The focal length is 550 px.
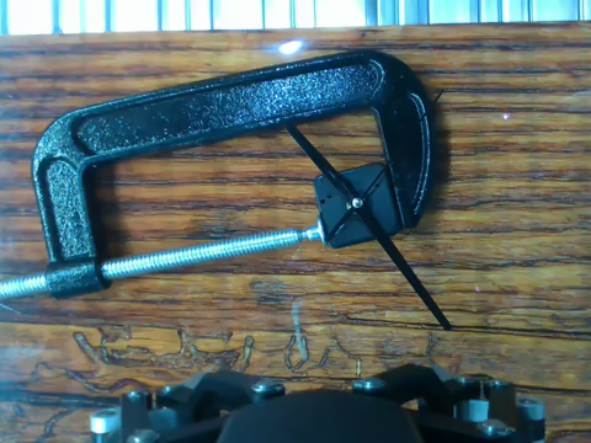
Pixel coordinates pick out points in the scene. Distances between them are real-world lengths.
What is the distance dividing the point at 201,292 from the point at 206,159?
9.9cm

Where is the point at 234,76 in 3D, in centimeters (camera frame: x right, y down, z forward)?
(-4.4, -10.4, 40.4)

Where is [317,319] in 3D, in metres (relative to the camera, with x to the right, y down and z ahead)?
(0.016, 0.073, 0.416)

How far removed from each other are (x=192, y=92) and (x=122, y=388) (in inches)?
8.81

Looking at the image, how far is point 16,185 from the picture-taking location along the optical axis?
0.426m

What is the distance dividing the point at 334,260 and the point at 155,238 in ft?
0.439

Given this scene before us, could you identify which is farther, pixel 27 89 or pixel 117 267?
pixel 27 89

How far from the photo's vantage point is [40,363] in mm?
427

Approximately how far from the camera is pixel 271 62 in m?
0.416

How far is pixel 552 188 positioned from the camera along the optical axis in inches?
15.99

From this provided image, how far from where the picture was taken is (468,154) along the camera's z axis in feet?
1.343

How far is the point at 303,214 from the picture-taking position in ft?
1.366

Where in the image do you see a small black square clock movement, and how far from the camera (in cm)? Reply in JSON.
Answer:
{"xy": [356, 207], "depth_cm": 38.0}

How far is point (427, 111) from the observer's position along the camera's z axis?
15.63 inches

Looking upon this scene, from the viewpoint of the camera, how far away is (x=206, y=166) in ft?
1.376

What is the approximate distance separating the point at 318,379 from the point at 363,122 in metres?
0.195

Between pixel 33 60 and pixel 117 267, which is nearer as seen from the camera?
pixel 117 267

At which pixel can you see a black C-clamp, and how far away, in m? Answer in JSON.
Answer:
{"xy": [227, 105], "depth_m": 0.403}

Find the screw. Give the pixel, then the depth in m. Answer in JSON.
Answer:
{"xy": [190, 256], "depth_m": 0.397}
